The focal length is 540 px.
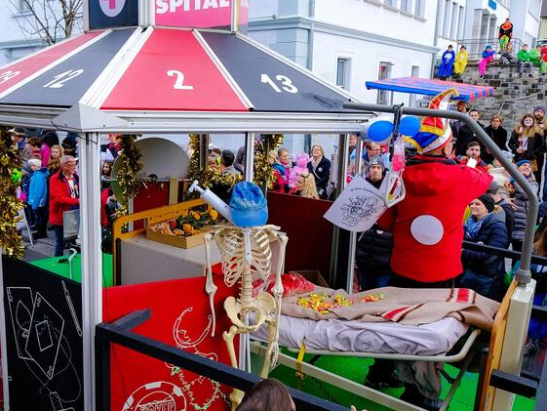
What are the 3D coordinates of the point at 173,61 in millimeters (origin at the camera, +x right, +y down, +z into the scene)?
(-700, -998, 3718)

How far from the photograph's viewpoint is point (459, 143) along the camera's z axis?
1310 centimetres

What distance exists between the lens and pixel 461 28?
24847 mm

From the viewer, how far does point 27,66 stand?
3.98 metres

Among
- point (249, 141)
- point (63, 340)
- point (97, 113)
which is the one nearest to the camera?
point (97, 113)

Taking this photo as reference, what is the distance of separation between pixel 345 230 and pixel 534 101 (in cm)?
1928

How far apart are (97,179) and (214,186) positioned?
3314mm

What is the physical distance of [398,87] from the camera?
7.33 meters

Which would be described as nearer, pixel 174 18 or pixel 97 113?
pixel 97 113

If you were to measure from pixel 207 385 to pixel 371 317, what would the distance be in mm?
1248

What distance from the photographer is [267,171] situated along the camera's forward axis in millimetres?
5887

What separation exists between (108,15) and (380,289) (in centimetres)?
311

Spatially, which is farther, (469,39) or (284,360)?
(469,39)

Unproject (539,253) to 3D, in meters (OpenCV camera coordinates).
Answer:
(2.45, 0.45, 5.35)

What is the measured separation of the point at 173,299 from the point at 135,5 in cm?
227

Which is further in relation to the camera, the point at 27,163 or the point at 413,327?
the point at 27,163

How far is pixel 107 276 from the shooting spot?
6.54 meters

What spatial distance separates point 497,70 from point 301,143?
12.2 meters

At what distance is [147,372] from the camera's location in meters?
3.47

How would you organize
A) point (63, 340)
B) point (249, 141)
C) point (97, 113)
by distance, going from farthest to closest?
point (249, 141) → point (63, 340) → point (97, 113)

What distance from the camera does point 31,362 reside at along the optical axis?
3.64 m

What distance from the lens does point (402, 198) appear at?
3.99 metres

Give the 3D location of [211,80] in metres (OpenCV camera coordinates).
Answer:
(-0.42, -0.83, 3.60)
